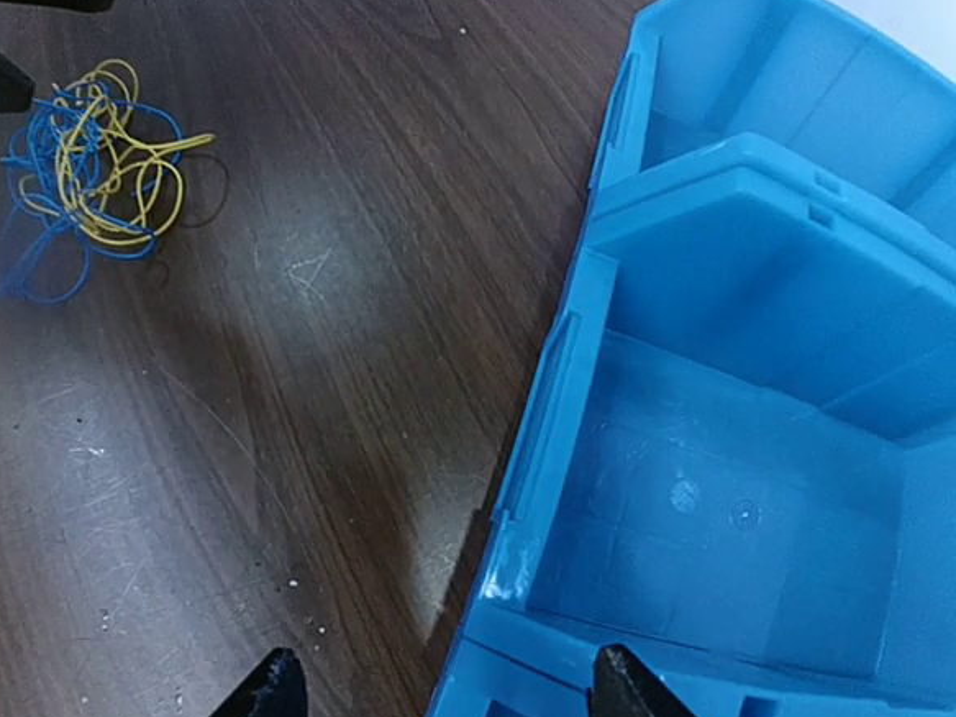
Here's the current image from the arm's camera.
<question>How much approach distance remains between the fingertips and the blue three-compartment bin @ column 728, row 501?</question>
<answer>0.120 metres</answer>
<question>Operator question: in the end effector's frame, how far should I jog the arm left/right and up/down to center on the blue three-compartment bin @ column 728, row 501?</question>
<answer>right: 0.127 metres; down: 0.051 metres</answer>
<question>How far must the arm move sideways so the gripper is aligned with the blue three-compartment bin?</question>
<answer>right: 0.127 metres</answer>
